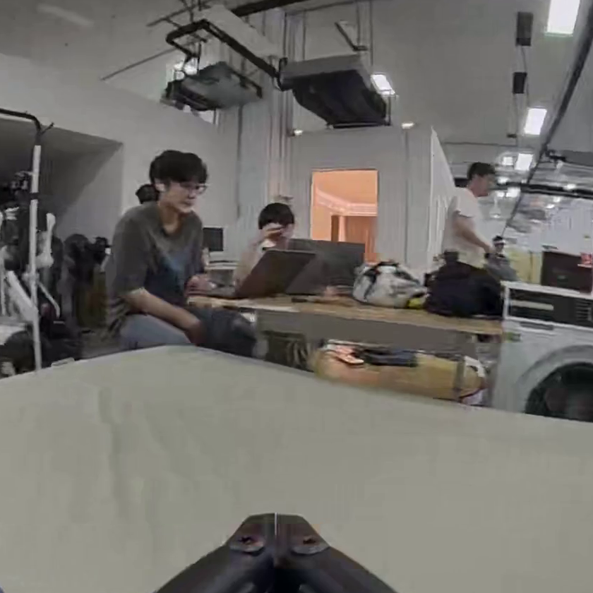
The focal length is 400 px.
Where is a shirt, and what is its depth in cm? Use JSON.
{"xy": [150, 258], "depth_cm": 155.8}
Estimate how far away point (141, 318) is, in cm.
156.6
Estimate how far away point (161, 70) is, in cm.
501.8
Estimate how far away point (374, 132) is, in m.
5.58
